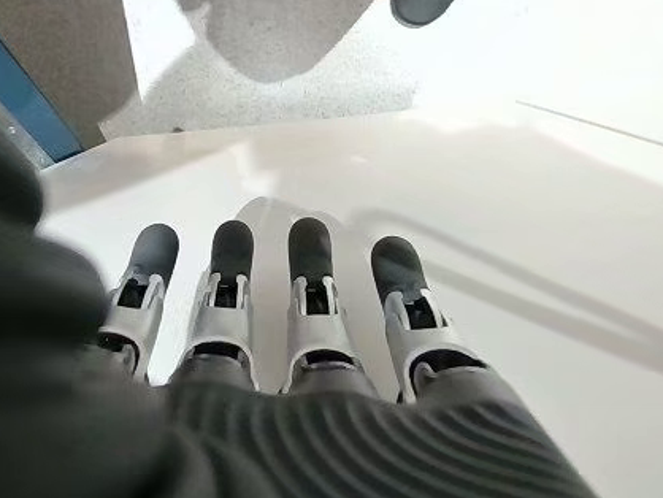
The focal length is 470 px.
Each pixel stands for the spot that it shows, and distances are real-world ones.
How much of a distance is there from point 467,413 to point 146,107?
56.7 cm

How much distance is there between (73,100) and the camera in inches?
20.83

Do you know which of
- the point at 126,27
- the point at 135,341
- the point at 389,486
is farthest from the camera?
the point at 126,27

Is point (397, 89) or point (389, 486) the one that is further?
point (397, 89)

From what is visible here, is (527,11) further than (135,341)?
Yes

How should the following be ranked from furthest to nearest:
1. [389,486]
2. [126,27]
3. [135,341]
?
[126,27] > [135,341] > [389,486]

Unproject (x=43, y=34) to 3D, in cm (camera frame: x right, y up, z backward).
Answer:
(-33.4, 25.4, -49.9)

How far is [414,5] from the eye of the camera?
0.51 meters

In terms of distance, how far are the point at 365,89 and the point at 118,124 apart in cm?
30.3

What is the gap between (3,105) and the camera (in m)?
0.31

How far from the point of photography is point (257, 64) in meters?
0.53

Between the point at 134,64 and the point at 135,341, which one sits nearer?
the point at 135,341

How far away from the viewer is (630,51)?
0.55 meters

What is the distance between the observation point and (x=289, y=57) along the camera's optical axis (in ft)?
1.75

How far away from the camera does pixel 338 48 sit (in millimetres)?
533

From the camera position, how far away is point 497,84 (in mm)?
556

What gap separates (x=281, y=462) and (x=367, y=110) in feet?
1.75

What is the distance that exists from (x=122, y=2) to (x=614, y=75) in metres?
0.53

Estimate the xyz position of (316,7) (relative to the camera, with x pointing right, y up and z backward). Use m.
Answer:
(-0.018, 0.260, -0.514)

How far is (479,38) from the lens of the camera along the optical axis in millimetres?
536

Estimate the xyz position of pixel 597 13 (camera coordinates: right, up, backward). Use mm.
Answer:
(258, 235, -531)

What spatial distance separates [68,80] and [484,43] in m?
0.47

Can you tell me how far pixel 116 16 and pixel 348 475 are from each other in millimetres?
578
